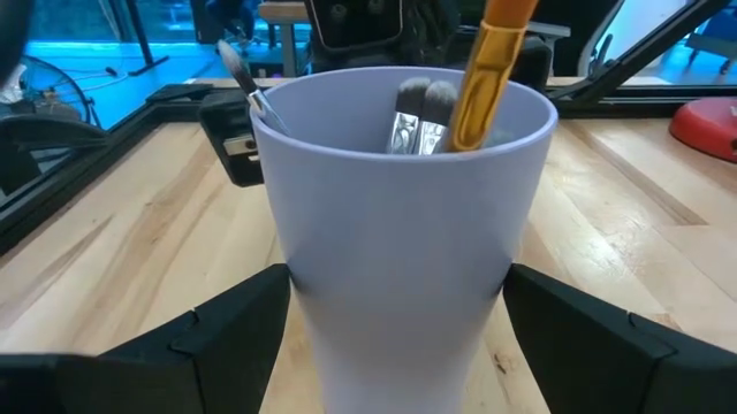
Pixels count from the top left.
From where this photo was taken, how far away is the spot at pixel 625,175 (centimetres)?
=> around 33.4 cm
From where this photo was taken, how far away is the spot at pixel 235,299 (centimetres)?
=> around 7.8 cm
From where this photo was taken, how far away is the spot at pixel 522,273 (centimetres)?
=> around 10.0 cm
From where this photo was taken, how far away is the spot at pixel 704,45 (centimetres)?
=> around 374.3 cm
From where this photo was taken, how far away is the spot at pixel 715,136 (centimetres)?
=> around 35.8 cm
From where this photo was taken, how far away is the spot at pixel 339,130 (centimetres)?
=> around 12.8 cm
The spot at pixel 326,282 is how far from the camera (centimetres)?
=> around 9.2 cm
